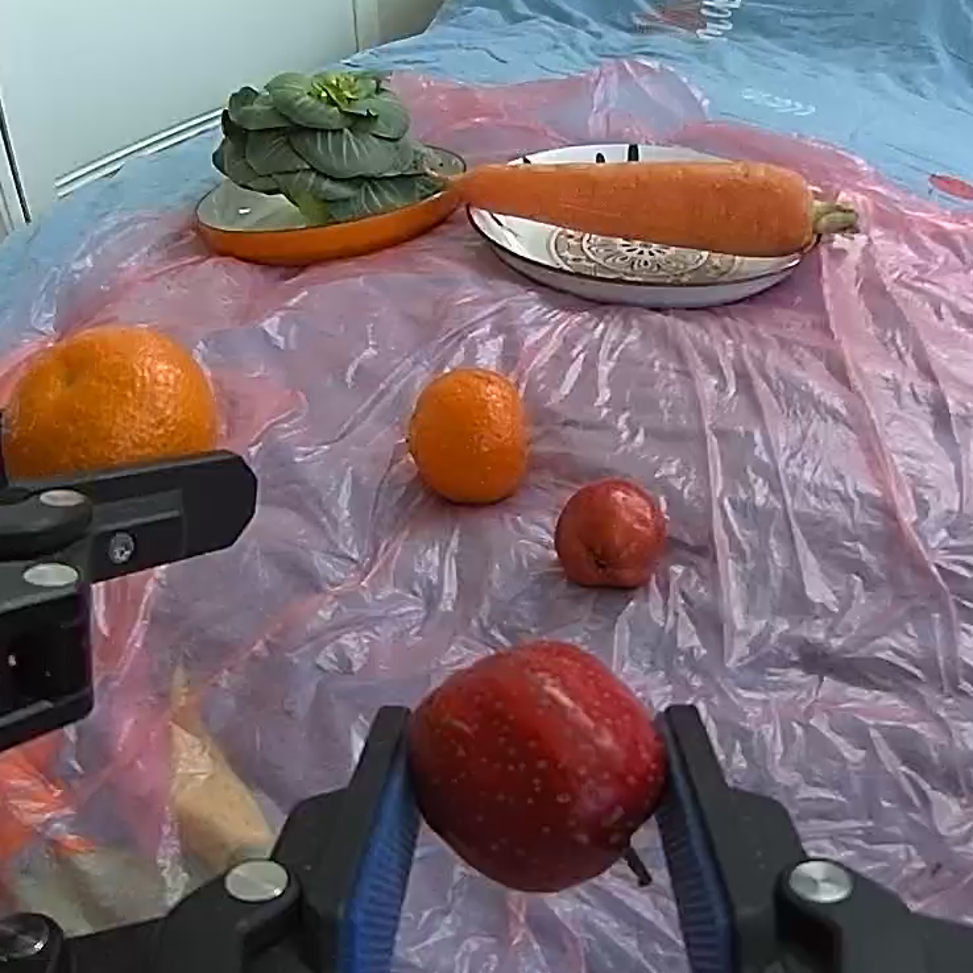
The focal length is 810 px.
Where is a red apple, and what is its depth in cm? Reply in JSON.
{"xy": [541, 765], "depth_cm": 9.9}
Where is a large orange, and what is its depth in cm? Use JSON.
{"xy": [108, 397], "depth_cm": 12.8}
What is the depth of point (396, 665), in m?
0.220
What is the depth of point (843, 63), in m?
0.800
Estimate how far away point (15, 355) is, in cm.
35.3
